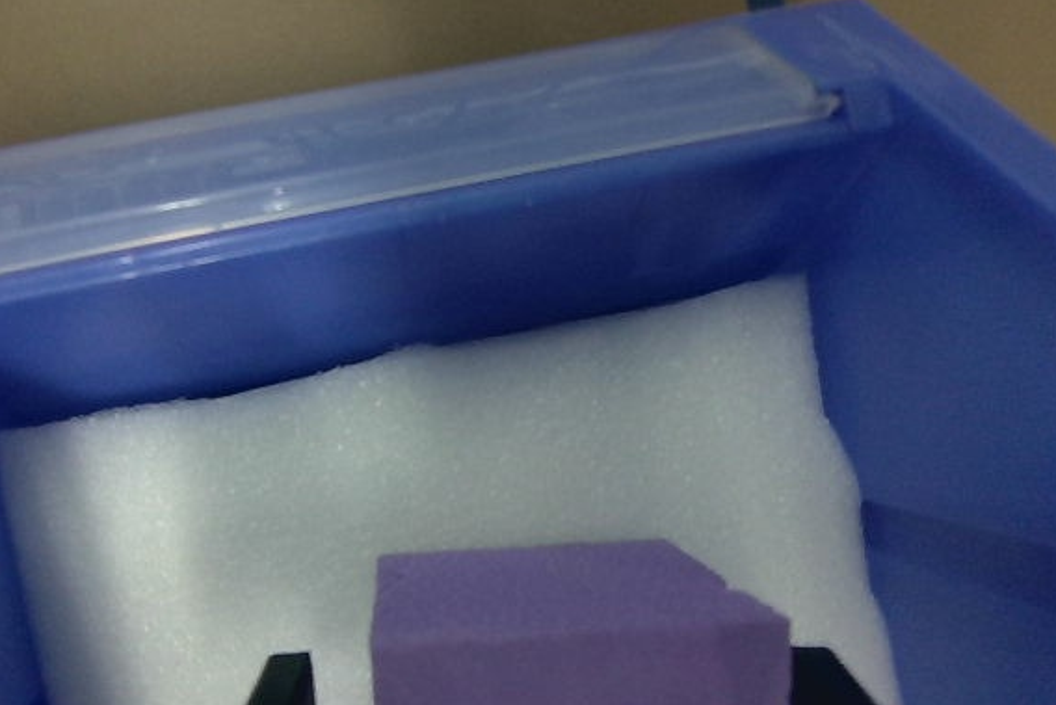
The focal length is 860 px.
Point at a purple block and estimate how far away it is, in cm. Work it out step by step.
Position in the image: (575, 678)
Opposite edges: (374, 677), (789, 677)
Apparent size = 789 - 374 = 415 px
Real size ≈ 5.7 cm
Depth = focal length · real size / apparent size = 860 · 5.7 / 415 = 11.8 cm
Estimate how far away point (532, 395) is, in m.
0.18
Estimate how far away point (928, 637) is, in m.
0.17
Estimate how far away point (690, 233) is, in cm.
16.5
